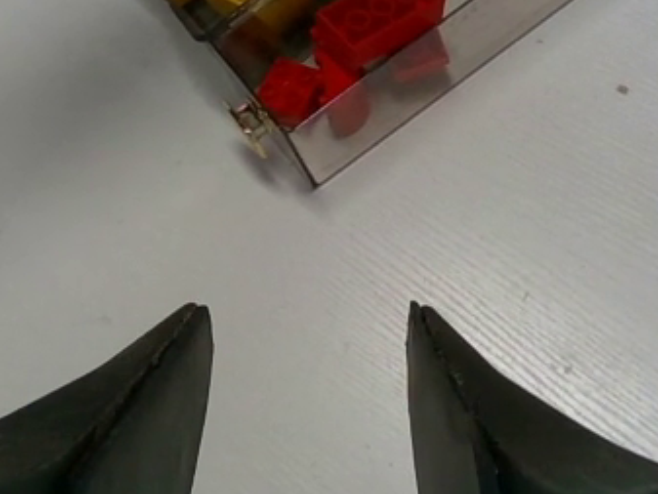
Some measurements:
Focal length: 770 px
the spot at pixel (30, 362) vs the spot at pixel (409, 481), which is further away
Tell me briefly.
Answer:
The spot at pixel (30, 362).
